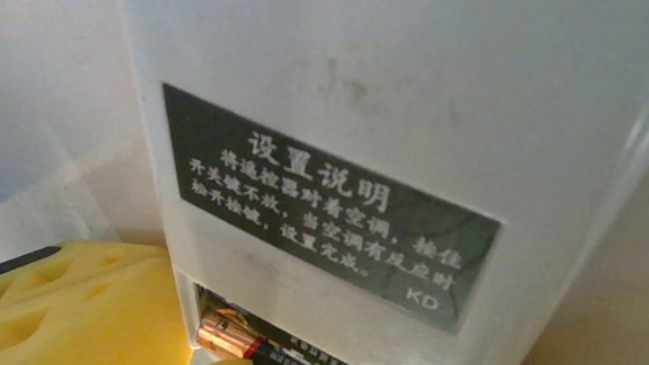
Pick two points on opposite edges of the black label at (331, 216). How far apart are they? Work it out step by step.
Physical size ≈ 3.5 cm
Edges: (173, 151), (476, 276)
Size in the image = sqrt((476 - 173)^2 + (276 - 151)^2) = 328 px
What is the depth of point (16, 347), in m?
0.085
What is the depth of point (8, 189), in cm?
13.5
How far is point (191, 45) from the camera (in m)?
0.047
